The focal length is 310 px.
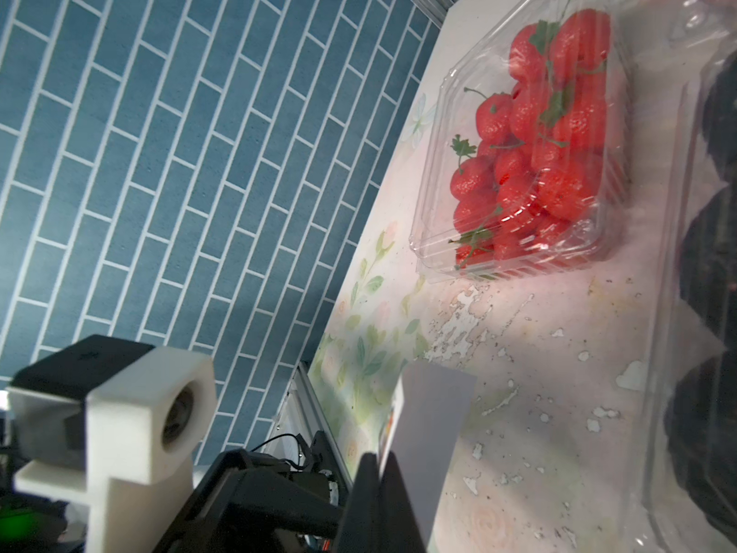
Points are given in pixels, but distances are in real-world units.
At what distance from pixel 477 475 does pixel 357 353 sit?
25.6 cm

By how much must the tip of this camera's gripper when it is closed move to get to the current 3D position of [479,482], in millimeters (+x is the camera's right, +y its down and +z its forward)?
(86, 98, 147)

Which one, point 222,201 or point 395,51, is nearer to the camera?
point 222,201

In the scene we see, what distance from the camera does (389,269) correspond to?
47.0cm

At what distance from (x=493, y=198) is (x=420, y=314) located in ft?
0.554

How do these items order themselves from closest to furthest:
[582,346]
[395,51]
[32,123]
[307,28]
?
[582,346]
[32,123]
[307,28]
[395,51]

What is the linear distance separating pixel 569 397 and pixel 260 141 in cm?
56.5

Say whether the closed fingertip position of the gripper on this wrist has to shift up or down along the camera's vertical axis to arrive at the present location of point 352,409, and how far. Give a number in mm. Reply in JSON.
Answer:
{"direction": "down", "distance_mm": 122}

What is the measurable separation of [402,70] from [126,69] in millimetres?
466

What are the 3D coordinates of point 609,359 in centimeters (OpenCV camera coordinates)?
(15.5, 5.0, 19.7)

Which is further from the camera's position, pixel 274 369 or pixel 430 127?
pixel 274 369

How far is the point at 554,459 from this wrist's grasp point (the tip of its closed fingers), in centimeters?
17.6

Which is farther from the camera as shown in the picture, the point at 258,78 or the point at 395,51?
the point at 395,51

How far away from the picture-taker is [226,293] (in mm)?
589

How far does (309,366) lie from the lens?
66.9 cm

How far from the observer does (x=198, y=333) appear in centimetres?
58.5

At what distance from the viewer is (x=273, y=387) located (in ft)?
2.157

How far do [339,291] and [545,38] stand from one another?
0.468 meters

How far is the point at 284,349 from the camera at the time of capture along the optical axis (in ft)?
2.128

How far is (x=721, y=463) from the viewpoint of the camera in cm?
8.7

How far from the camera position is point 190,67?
19.81 inches

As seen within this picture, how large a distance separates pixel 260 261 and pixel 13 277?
1.156 ft

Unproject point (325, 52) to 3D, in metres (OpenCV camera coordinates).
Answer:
(-0.076, -0.375, 0.571)

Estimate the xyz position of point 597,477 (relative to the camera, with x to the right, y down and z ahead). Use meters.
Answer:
(0.137, 0.113, 0.182)

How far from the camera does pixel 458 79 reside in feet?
1.057

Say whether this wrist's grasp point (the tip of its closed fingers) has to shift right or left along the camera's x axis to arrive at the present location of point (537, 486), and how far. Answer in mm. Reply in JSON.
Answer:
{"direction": "right", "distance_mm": 114}

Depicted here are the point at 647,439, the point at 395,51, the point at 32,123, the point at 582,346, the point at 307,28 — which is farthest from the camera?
the point at 395,51
